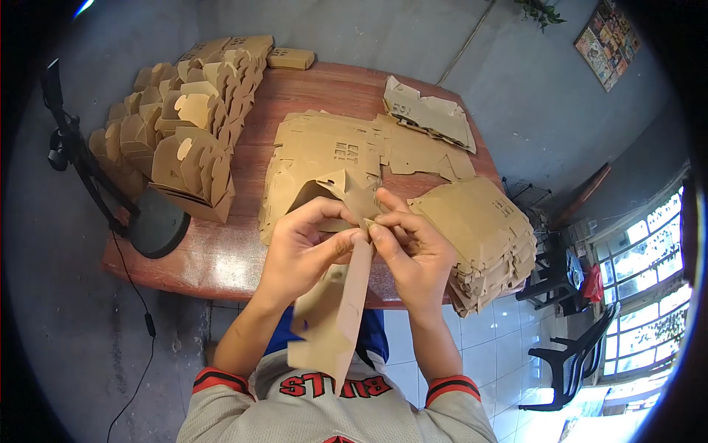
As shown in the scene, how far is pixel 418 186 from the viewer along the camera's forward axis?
499mm

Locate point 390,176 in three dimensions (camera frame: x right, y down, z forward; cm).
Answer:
(8.7, -12.1, 49.5)

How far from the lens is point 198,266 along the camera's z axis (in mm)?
340

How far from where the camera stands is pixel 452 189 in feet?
1.48

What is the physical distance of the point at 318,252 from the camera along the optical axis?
204 millimetres

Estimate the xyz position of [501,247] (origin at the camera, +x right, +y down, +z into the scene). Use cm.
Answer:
(29.3, 3.3, 37.5)

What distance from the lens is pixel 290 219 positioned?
20.0cm

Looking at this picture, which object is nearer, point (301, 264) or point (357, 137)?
point (301, 264)

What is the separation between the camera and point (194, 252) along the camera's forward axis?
347 mm

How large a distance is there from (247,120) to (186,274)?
1.315 ft

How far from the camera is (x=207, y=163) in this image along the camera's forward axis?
0.844 feet

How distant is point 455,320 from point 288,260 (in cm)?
124.3

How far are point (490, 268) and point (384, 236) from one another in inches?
11.31

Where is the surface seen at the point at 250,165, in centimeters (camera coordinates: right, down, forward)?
(-21.9, -13.9, 44.0)

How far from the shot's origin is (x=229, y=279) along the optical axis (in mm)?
347

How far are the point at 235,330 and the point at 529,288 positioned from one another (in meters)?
1.75

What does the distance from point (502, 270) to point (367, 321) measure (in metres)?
0.35

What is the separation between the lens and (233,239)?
376 millimetres

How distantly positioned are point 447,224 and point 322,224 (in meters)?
0.26
